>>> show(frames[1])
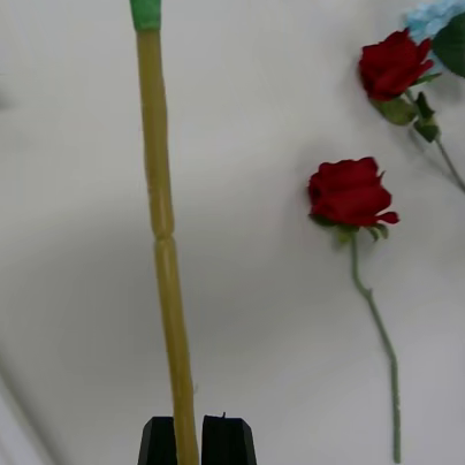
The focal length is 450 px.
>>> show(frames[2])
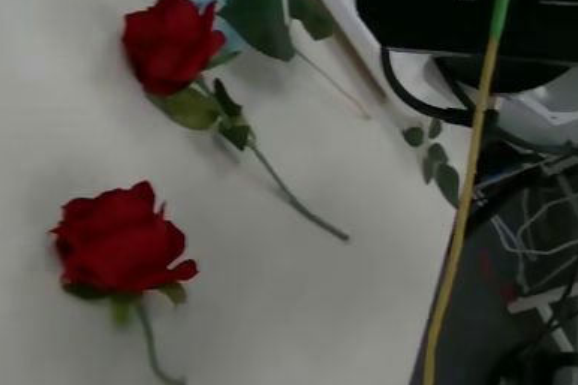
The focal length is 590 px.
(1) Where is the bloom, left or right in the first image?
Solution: Right.
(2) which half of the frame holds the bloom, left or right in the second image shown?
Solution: Left.
